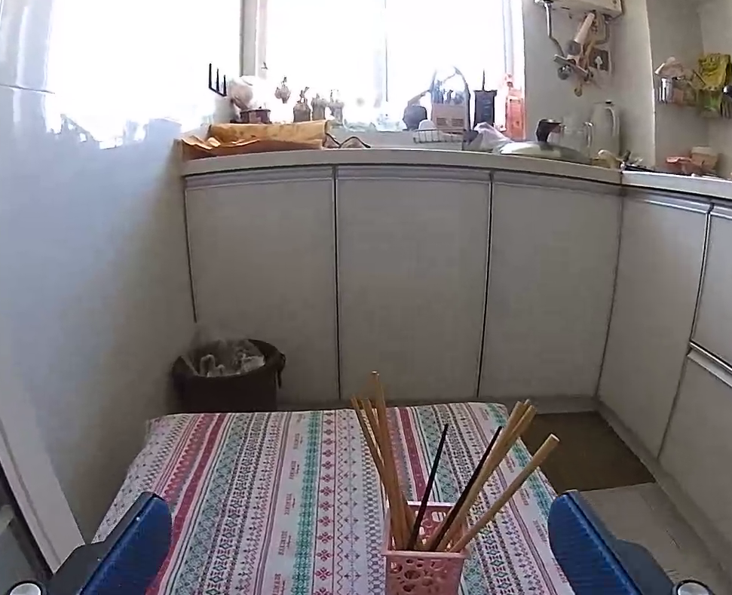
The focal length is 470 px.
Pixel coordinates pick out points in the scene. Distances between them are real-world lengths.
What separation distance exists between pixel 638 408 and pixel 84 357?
49.90 inches

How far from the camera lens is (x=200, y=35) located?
45.66 inches

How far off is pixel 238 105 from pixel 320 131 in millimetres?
489

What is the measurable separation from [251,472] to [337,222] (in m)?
0.717

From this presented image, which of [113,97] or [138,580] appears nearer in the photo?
[138,580]

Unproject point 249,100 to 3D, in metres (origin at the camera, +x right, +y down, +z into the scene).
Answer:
(-0.413, -0.729, 1.557)

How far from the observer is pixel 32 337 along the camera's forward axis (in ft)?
1.659

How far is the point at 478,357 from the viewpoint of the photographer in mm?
1267

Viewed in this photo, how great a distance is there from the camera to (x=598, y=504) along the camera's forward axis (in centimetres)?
92.4

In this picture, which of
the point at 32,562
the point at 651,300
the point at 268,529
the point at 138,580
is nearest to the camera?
the point at 138,580

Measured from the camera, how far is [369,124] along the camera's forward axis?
1664 millimetres

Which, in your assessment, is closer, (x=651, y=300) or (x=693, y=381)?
(x=693, y=381)

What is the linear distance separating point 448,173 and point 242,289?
609 millimetres

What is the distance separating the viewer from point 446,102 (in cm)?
157.8

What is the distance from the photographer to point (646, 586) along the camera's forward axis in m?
0.062

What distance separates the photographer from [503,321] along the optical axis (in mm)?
1240

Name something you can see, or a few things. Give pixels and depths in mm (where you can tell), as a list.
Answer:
- pink perforated holder (424, 572): 346 mm
- dark bin (228, 372)

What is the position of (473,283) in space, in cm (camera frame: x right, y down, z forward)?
(28.4, -4.0, 121.2)
